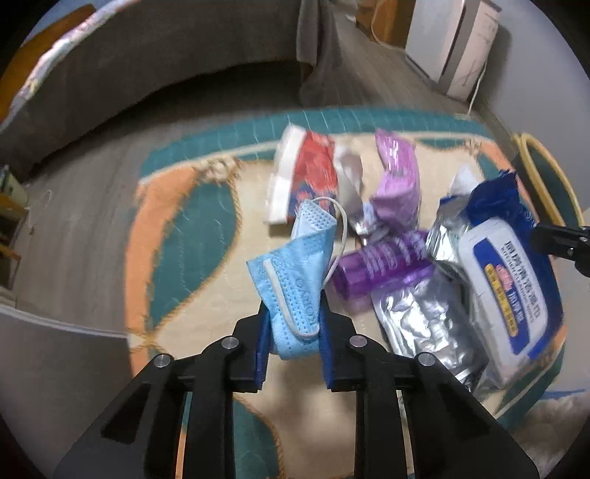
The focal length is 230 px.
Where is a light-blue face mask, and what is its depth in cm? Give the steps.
Location: (290, 276)
Edges: (246, 263), (326, 283)
Span in pixels = √((326 − 246)² + (283 − 263)²) = 82 px
True span ≈ 3.9 cm
Distance from the camera = focal length × true span / span in pixels = 230 × 3.9 / 82 = 10.9 cm
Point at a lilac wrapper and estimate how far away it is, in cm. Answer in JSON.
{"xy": [396, 200], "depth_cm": 16.7}
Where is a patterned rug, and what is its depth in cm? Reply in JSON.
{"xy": [197, 227], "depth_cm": 18.5}
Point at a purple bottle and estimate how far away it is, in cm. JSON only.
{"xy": [367, 268], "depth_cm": 14.3}
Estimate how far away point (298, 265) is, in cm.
10.2
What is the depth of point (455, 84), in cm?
62.8
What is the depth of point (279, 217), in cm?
17.6
